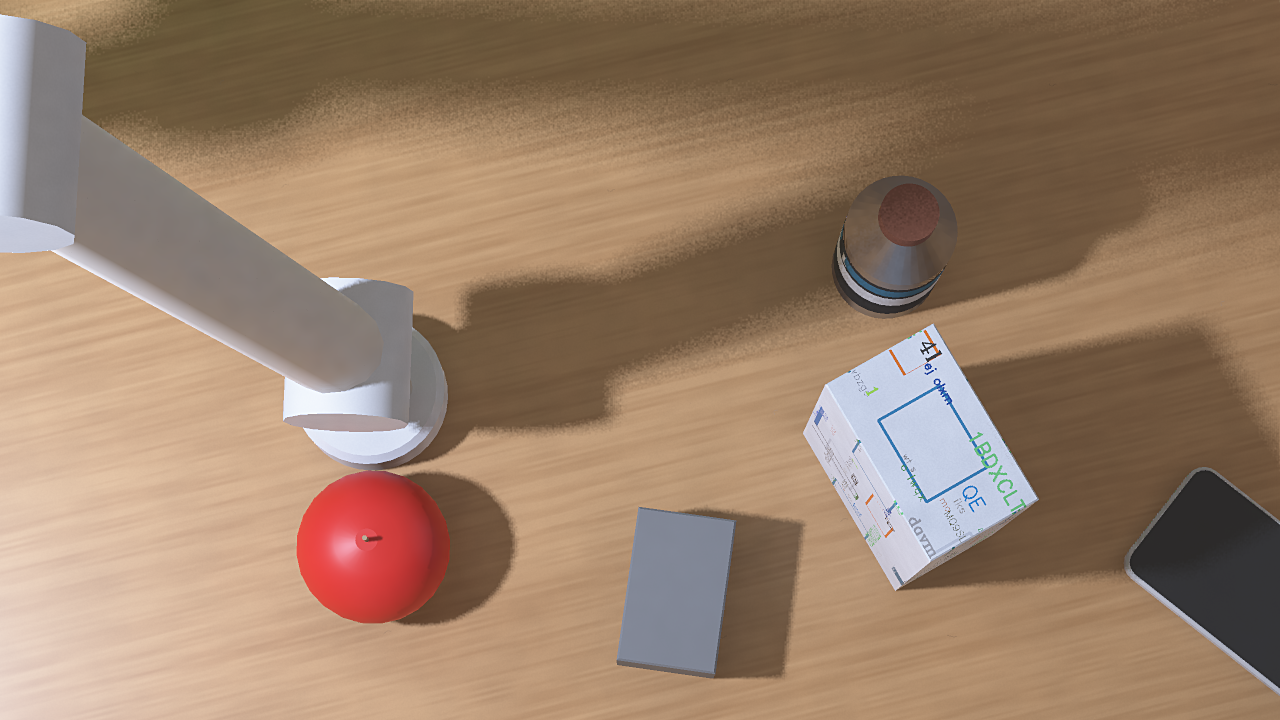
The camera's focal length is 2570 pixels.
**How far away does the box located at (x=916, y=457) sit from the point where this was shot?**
The box located at (x=916, y=457) appears at a camera distance of 4.1 ft.

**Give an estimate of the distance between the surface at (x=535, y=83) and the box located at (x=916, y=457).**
The vector from the surface at (x=535, y=83) to the box located at (x=916, y=457) has a length of 1.1 ft.

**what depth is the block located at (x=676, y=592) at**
The distance from the camera to the block located at (x=676, y=592) is 4.4 ft.

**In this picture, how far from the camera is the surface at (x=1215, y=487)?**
Measured from the camera, the surface at (x=1215, y=487) is 4.6 ft away.

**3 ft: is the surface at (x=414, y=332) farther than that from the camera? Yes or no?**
Yes.

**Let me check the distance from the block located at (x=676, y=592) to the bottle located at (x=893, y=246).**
In the real scene, the block located at (x=676, y=592) and the bottle located at (x=893, y=246) are separated by 0.7 ft, point to point.

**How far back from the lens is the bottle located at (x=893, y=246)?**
Measured from the camera, the bottle located at (x=893, y=246) is 4.3 ft away.

